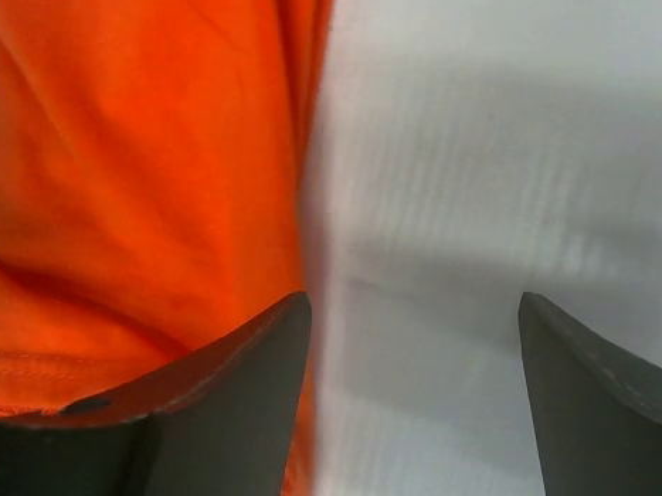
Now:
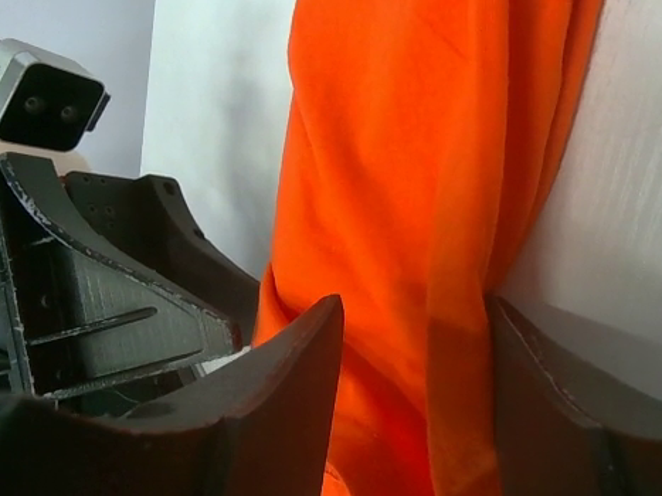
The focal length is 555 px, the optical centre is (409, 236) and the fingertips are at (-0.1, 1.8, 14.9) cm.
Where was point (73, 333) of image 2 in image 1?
out of view
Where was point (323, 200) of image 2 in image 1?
[56, 156]
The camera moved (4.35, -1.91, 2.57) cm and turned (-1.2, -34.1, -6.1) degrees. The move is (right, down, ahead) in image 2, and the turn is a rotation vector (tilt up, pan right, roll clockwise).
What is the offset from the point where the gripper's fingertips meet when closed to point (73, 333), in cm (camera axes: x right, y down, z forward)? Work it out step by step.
Same point in image 1: out of view, so can't triangulate
Depth by eye ≈ 21.4 cm
Right of the camera ≈ -13.1 cm
Down from the camera ≈ 3.8 cm
Offset = (right, down, depth) - fingertips = (-13.1, 3.8, 21.4) - (-0.1, 1.8, 14.9) = (-13.0, 2.0, 6.5) cm
Between the fingers? no
